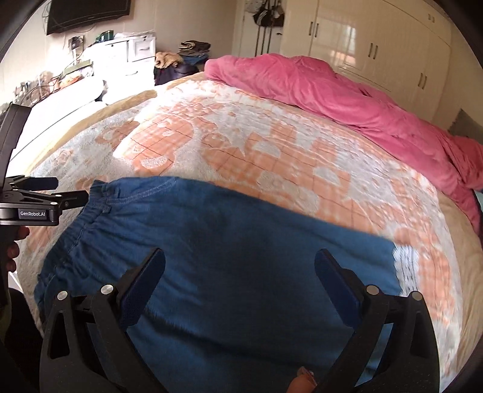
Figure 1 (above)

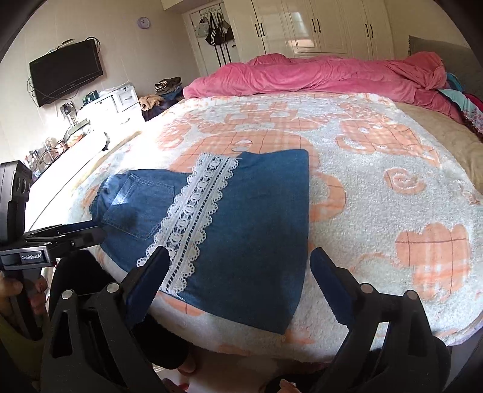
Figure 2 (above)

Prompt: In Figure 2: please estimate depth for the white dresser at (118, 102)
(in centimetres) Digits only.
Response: 127.2

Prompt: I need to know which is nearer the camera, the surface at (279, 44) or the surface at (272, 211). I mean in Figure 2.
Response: surface at (272, 211)

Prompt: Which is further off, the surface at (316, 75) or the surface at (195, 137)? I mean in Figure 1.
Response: surface at (316, 75)

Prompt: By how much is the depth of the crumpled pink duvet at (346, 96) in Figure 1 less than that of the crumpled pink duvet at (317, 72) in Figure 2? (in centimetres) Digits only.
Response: 10.7

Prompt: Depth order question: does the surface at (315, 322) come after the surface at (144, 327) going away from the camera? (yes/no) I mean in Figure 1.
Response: Yes

